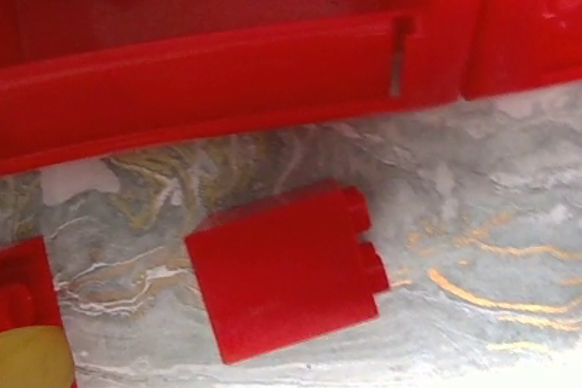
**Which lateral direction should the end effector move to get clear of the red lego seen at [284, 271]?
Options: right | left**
right

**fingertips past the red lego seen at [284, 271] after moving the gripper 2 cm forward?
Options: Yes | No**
No

